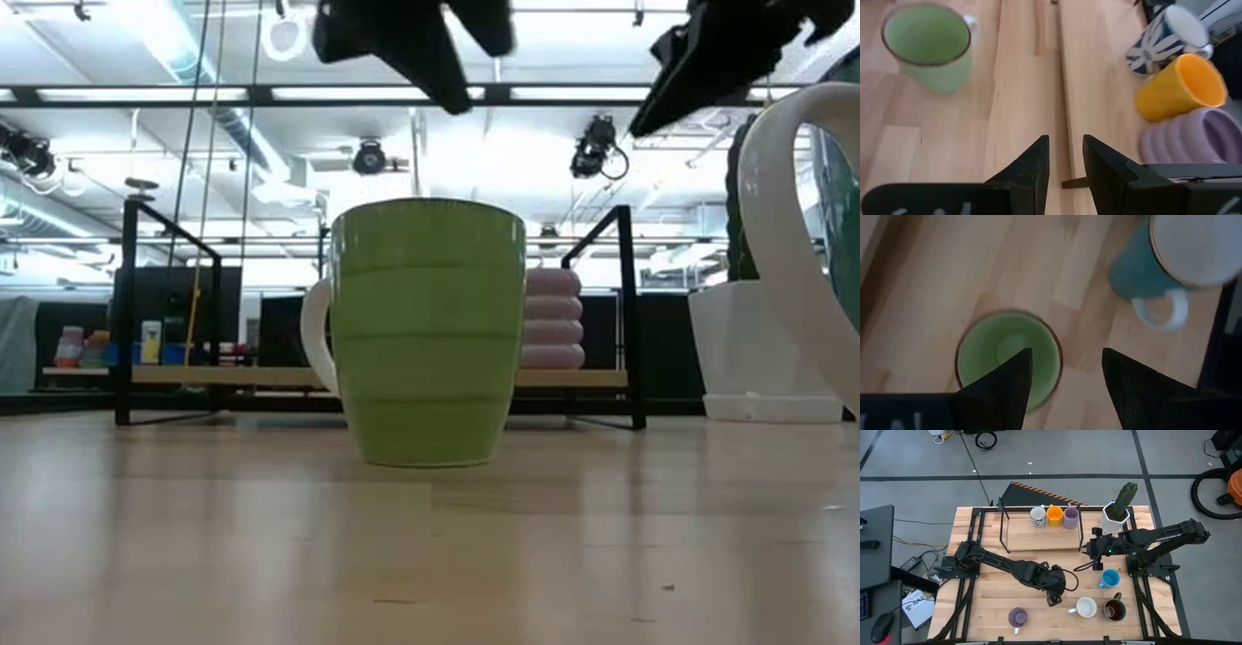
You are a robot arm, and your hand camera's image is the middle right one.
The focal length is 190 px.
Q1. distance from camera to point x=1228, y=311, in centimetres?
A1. Roughly 29.8 centimetres.

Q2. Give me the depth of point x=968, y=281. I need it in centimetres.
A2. I'd estimate 26.0 centimetres.

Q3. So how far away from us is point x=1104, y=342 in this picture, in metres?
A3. The camera is 0.274 metres from point x=1104, y=342.

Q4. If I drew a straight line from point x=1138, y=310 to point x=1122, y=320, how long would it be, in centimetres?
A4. About 2.6 centimetres apart.

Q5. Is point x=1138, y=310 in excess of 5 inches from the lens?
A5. yes

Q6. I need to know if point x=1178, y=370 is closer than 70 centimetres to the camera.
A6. yes

